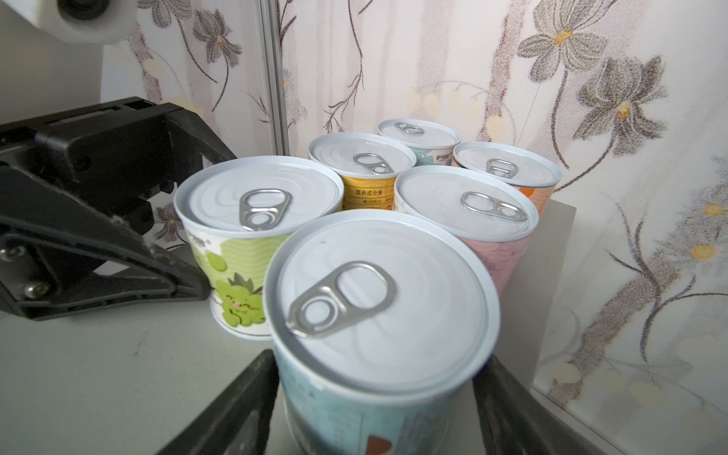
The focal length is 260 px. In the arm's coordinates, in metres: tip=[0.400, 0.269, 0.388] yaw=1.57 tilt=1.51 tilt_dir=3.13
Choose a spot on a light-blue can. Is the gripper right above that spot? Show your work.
Light-blue can: pixel (382, 310)
Where the gripper would land: (370, 365)
Offset right in the picture ≈ 0.001 m
Offset up in the picture ≈ -0.002 m
Picture right, in the arm's axes = (cos(yaw), sin(yaw)) = (cos(1.57), sin(1.57)) = (0.001, 1.000)
Picture up, in the arm's axes = (-sin(yaw), cos(yaw)) = (-1.000, 0.001)
Move = offset right · picture right + offset up · picture up = 0.001 · (0.001, 1.000) + (-0.002) · (-1.000, 0.001) = (0.002, 0.001) m
Goal = tip + move = (0.400, 0.269) + (0.002, 0.001) = (0.402, 0.270) m
Distance to move = √(0.002² + 0.001²) = 0.002 m
Lined up (within 0.02 m)? 0.002 < 0.02, so yes
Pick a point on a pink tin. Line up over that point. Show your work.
Pink tin: pixel (463, 200)
Where the gripper would land: (370, 365)
Offset right in the picture ≈ 0.047 m
Offset up in the picture ≈ 0.067 m
Picture right, in the arm's axes = (cos(yaw), sin(yaw)) = (cos(1.57), sin(1.57)) = (0.001, 1.000)
Picture up, in the arm's axes = (-sin(yaw), cos(yaw)) = (-1.000, 0.001)
Move = offset right · picture right + offset up · picture up = 0.047 · (0.001, 1.000) + 0.067 · (-1.000, 0.001) = (-0.067, 0.047) m
Goal = tip + move = (0.400, 0.269) + (-0.067, 0.047) = (0.333, 0.316) m
Distance to move = √((-0.067)² + 0.047²) = 0.082 m
Lined up before the move (within 0.02 m)? 0.082 ≥ 0.02, so no
